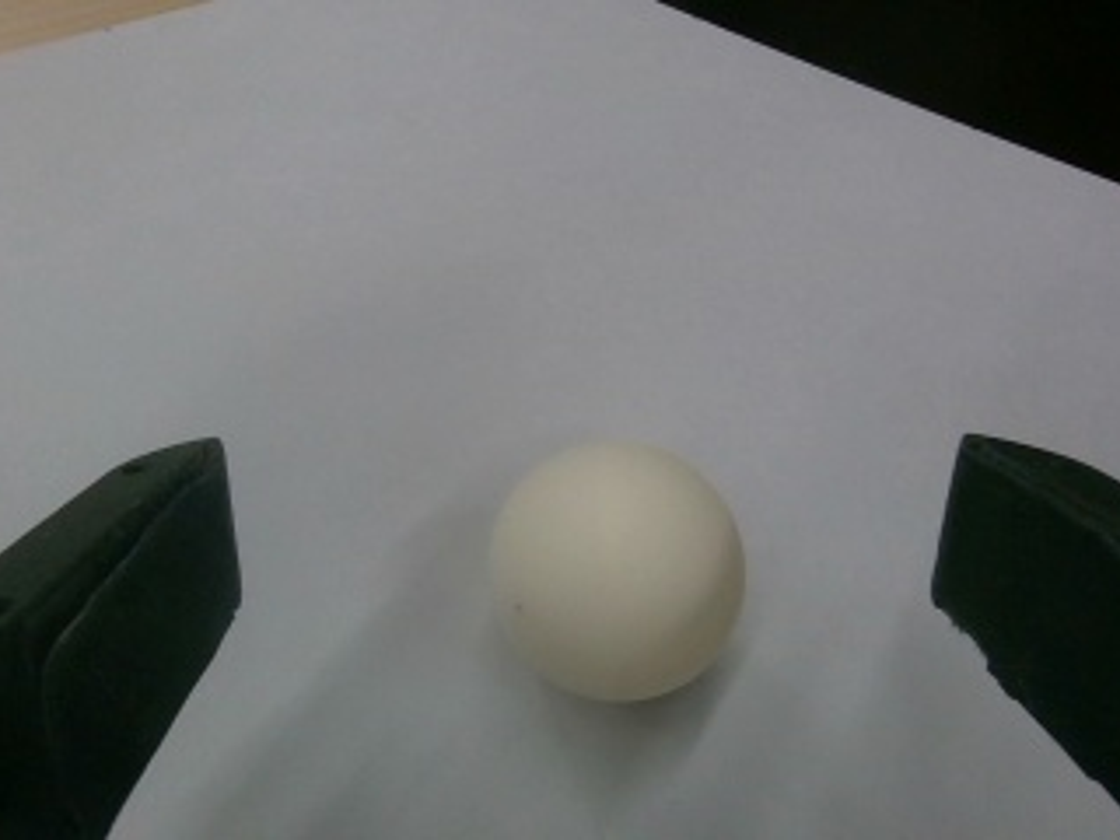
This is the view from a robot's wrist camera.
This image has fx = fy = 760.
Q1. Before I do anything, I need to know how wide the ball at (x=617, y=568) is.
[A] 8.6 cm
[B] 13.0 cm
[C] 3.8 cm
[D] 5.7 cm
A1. C

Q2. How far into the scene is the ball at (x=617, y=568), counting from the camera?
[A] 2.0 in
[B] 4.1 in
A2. B

